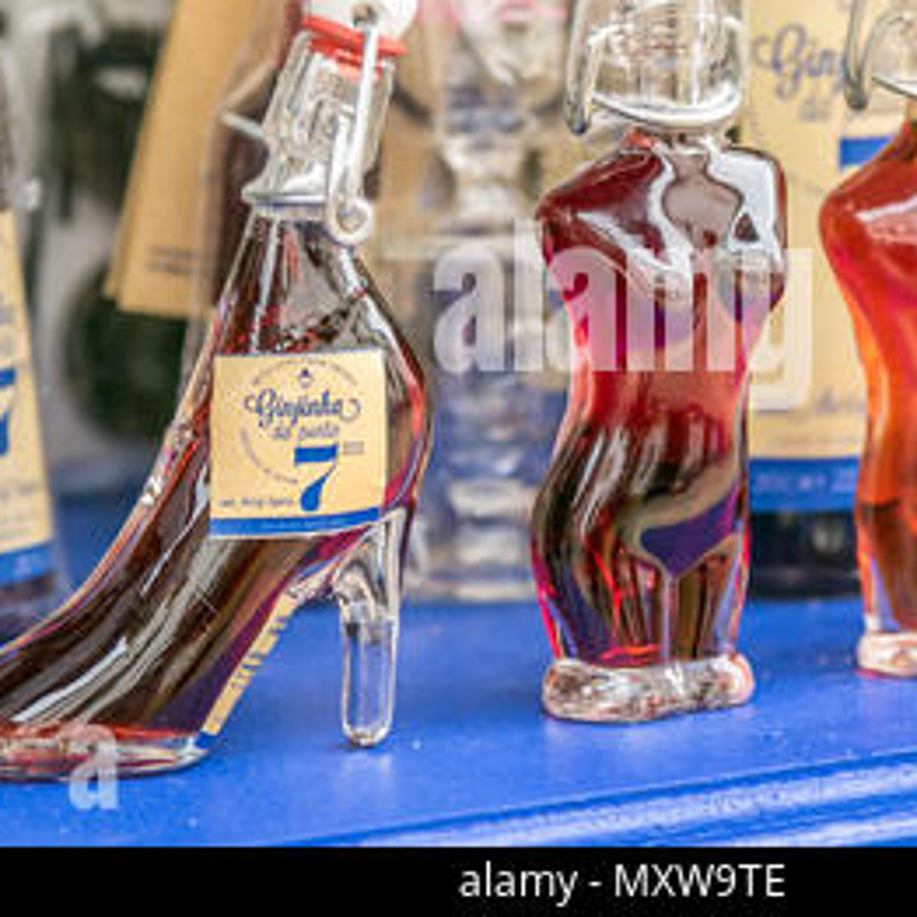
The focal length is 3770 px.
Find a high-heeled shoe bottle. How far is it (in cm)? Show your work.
Pixel: (243, 470)
Opposite edges: (110, 757), (411, 1)
Apparent size = sqrt((411 - 110)**2 + (757 - 1)**2) = 814 px
Physical size ~ 18.2 cm
Distance from the camera = focal length * physical size / apparent size = 3770 * 18.2 / 814 = 84.3 cm
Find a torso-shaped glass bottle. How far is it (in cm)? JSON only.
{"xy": [659, 330], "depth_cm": 87.9}
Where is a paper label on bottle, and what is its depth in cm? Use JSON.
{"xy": [810, 162], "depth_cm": 100.6}
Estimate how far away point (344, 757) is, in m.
0.86
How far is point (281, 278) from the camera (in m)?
0.85
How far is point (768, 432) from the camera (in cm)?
101.3
